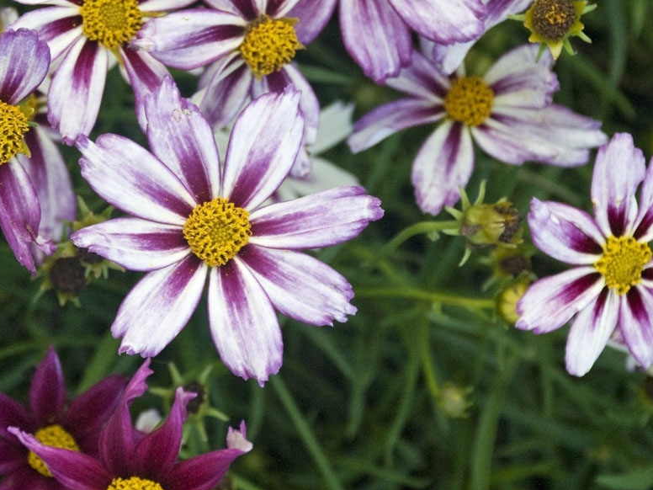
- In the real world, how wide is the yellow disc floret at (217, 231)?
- To fit around the yellow disc floret at (217, 231), the fingers should spread 0.4 inches.
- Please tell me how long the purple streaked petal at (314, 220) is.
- The longest visible dimension of the purple streaked petal at (314, 220) is 0.8 inches.
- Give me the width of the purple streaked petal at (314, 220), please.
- From the image, the width of the purple streaked petal at (314, 220) is estimated at 0.3 inches.
